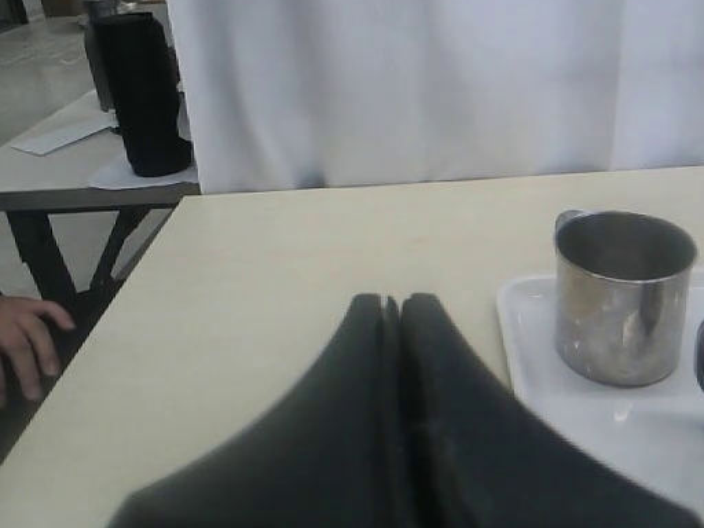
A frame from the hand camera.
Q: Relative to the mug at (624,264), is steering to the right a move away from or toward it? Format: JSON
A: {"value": "toward"}
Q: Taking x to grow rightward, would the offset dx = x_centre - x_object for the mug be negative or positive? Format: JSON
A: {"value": "negative"}
